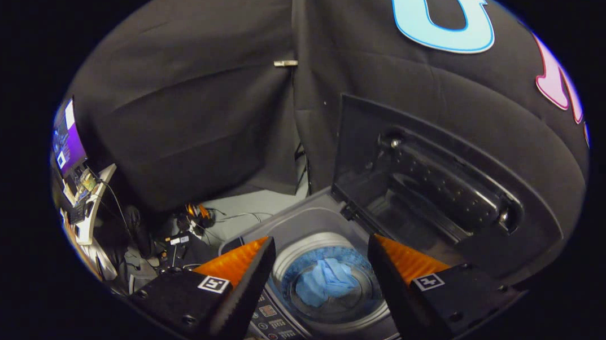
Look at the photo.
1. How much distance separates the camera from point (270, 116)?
Approximately 85.3 cm
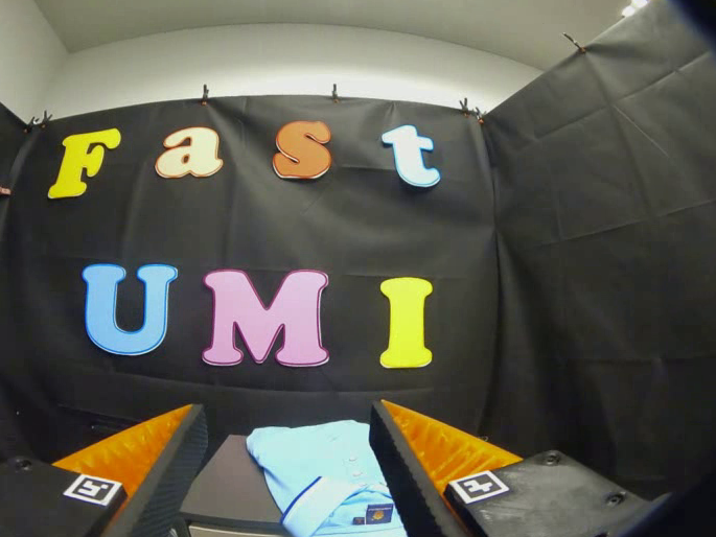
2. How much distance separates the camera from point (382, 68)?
Approximately 145.3 cm
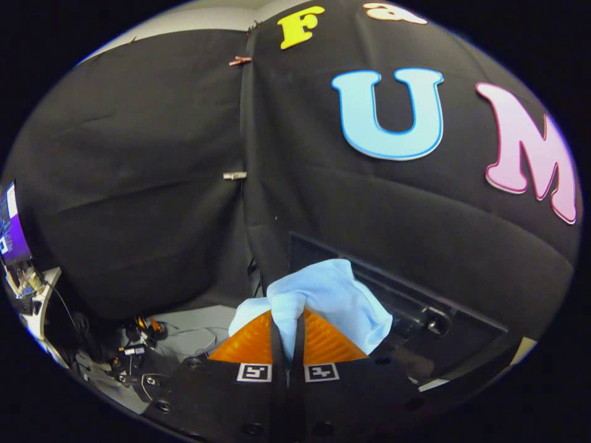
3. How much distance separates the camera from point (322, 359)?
Approximately 7.3 cm
